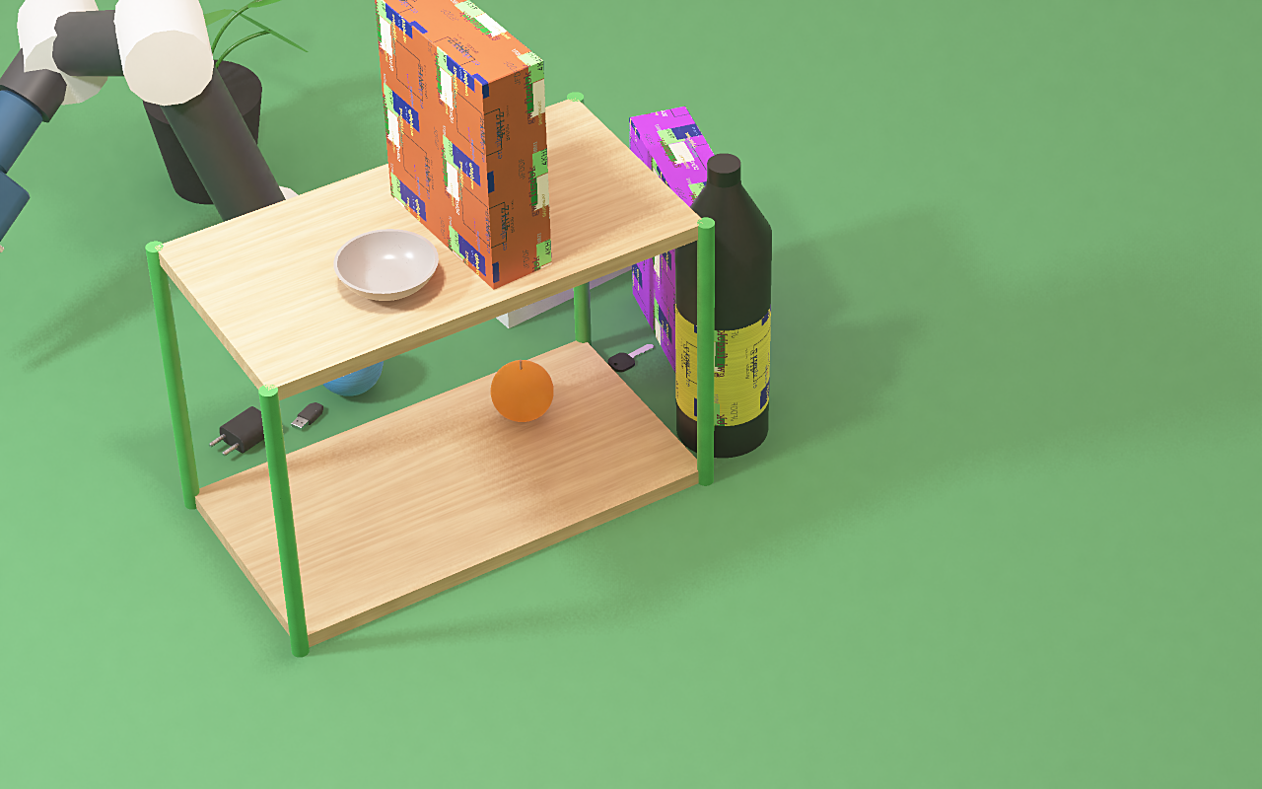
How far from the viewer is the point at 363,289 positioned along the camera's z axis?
2.49 metres

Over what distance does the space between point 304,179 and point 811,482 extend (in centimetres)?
70.7

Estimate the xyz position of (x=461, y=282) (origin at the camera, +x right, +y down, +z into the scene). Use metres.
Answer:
(-0.144, -0.095, 2.538)

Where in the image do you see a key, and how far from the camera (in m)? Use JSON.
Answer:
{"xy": [627, 359], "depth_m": 2.923}

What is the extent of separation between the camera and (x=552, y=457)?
2798 mm

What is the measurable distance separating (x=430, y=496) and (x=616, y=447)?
184 millimetres

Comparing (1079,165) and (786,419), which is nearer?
(786,419)

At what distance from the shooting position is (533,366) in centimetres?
281.6

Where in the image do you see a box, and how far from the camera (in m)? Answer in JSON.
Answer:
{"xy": [466, 133], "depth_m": 2.451}

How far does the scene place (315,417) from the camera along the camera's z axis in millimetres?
2860

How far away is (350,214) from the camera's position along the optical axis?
2613 mm

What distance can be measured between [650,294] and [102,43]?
1.924 feet

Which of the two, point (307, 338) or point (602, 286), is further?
point (602, 286)

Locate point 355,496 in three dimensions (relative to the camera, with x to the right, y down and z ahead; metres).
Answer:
(-0.254, 0.094, 2.760)

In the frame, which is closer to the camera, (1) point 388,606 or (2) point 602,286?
(1) point 388,606

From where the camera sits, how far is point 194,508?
2772 millimetres

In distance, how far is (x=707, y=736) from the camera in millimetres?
2547

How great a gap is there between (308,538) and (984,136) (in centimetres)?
92.2

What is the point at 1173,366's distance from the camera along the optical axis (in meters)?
2.91
